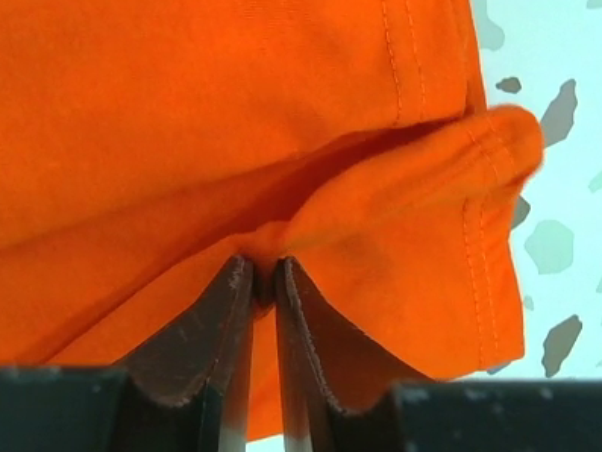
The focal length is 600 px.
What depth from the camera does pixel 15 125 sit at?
0.443 ft

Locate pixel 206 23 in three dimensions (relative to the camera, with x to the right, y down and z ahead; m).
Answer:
(-0.023, -0.049, 0.142)

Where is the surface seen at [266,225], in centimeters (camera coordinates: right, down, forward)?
(-1.0, 0.0, 16.2)

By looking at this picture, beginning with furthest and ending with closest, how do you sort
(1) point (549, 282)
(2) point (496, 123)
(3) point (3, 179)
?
1. (1) point (549, 282)
2. (2) point (496, 123)
3. (3) point (3, 179)

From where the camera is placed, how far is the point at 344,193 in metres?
0.156

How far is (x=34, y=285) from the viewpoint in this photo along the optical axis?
0.157 metres

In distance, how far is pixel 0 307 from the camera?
6.14 inches

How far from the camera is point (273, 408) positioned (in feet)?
0.613

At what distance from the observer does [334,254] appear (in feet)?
0.559

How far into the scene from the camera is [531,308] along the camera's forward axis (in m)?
0.218

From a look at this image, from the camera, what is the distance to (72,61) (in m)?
0.136

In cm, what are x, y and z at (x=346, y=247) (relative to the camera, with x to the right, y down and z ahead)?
(1.3, 0.6, 17.1)

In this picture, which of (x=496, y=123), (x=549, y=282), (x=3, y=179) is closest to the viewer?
(x=3, y=179)

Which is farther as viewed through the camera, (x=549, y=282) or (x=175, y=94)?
(x=549, y=282)

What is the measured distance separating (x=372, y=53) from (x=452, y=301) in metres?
0.082

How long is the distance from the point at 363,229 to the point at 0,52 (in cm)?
10.1

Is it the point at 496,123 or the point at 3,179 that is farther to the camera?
the point at 496,123

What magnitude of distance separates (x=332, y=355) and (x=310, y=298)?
0.029m

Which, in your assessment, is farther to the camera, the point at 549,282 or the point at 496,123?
the point at 549,282

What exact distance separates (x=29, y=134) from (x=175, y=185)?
3.7 centimetres

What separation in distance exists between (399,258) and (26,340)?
0.108 meters

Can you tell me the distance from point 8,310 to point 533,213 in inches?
6.48

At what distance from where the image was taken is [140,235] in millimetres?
160
